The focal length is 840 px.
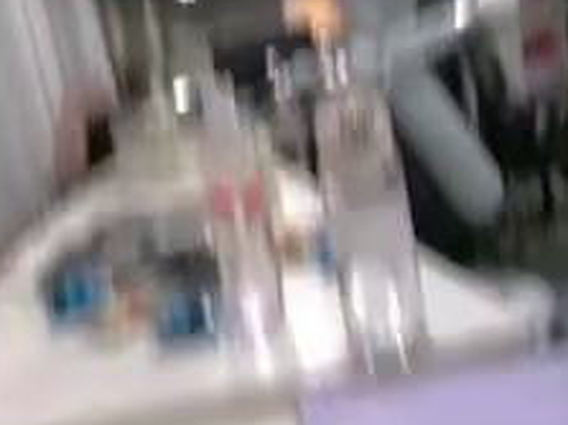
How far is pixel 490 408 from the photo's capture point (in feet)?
1.358

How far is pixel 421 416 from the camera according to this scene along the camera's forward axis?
41.7 cm

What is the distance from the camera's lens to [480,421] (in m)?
0.403

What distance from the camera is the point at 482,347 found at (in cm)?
47.4
